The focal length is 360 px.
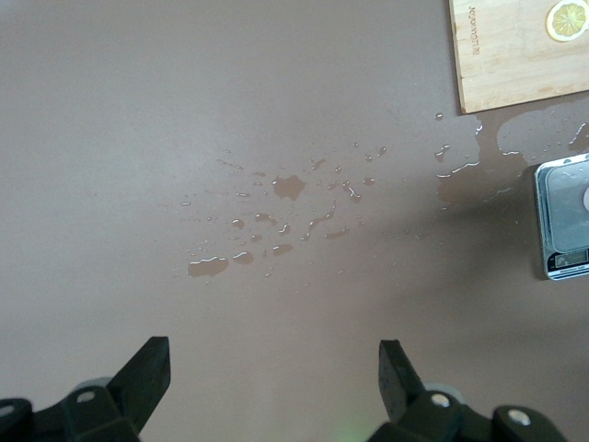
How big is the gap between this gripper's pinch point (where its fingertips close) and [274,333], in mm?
502

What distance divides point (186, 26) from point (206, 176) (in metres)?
0.235

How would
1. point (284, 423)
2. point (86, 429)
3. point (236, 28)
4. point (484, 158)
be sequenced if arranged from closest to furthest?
point (86, 429)
point (236, 28)
point (484, 158)
point (284, 423)

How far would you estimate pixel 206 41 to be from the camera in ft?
1.830

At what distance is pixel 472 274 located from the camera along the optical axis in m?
0.626

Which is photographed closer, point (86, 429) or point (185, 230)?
point (86, 429)

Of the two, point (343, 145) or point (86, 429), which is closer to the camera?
point (86, 429)

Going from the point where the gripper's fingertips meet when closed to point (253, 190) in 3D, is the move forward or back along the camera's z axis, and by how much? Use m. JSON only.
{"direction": "forward", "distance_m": 0.436}

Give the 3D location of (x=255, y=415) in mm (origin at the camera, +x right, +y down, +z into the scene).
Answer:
(-80, 364, 676)

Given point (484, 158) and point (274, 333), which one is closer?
point (484, 158)

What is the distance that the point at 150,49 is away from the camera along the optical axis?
0.560 meters

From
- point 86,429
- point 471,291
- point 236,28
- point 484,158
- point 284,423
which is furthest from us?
point 284,423

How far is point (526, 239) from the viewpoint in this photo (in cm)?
61.5

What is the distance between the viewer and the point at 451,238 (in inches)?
24.20

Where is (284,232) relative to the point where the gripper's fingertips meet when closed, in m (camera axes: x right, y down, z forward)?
(-0.011, -0.049, 0.449)

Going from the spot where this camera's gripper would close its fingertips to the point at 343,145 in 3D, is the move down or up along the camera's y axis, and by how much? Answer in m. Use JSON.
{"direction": "up", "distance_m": 0.194}

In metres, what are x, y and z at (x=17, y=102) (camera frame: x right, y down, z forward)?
(-0.454, -0.198, 0.574)

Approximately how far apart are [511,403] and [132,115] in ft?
2.802

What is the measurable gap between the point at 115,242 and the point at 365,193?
17.30 inches

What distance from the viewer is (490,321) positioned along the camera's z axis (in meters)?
0.642

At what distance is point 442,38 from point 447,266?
0.375m

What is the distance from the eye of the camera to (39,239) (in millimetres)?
615

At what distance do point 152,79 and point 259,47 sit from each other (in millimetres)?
180

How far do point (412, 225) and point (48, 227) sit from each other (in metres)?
0.629

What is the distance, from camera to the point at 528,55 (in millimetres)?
554

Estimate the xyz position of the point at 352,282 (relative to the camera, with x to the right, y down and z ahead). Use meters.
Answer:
(0.096, 0.101, 0.629)

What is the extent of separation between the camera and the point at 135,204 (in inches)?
23.82
